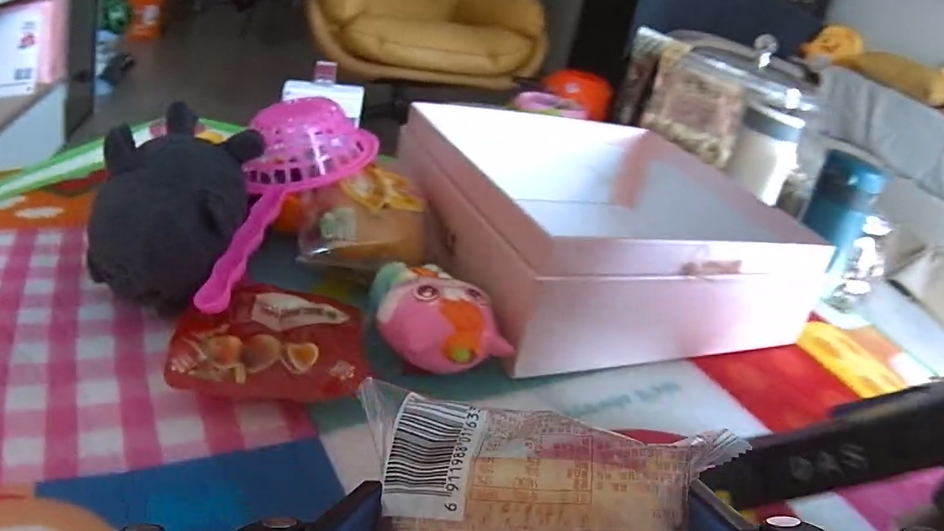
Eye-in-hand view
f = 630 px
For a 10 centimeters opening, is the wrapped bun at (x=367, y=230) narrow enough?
Yes

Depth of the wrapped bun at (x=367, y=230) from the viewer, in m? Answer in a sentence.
From the viewpoint of this photo, the wrapped bun at (x=367, y=230) is 0.283 meters away.

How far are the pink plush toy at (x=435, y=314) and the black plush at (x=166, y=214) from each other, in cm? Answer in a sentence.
A string stretched from the pink plush toy at (x=435, y=314) to the black plush at (x=166, y=214) would measure 11.8 centimeters.

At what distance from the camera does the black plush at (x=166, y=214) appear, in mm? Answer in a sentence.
The black plush at (x=166, y=214) appears at a camera distance of 219 millimeters.

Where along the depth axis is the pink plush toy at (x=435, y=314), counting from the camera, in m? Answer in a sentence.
The distance between the lens and the pink plush toy at (x=435, y=314) is 0.242 meters.

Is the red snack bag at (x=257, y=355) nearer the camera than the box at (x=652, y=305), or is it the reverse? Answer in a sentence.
Depth-wise, of the red snack bag at (x=257, y=355) and the box at (x=652, y=305), the nearer is the red snack bag.

